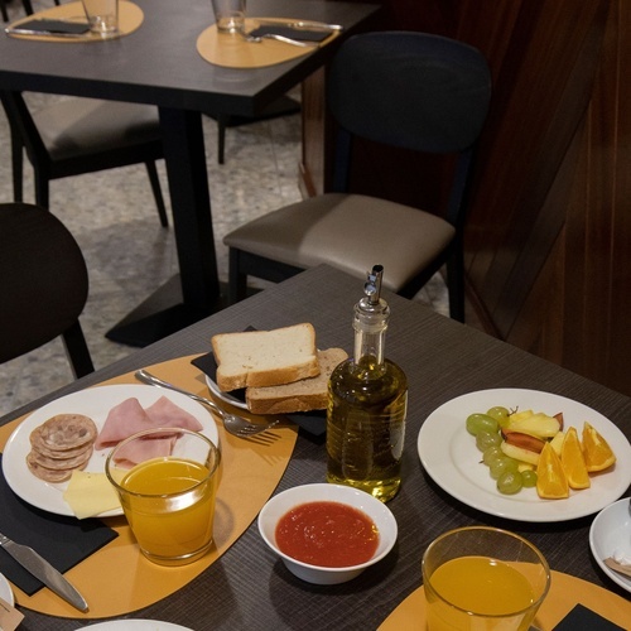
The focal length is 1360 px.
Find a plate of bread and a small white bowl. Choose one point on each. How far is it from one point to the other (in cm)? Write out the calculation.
Plate of bread: pixel (271, 370), depth: about 154.3 cm
Small white bowl: pixel (328, 496), depth: about 139.7 cm
Gap across the image: about 13.9 cm
Depth gap = 154.3 - 139.7 = 14.6 cm
Total distance = sqrt(gap across the image^2 + depth gap^2) = sqrt(13.9^2 + 14.6^2) = 20.2 cm
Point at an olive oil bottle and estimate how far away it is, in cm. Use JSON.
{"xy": [367, 404], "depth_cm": 140.1}
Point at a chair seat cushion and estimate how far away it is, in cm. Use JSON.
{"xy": [347, 236], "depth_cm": 248.4}
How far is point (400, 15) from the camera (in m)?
3.030
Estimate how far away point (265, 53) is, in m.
2.474
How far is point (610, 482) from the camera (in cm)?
144.6
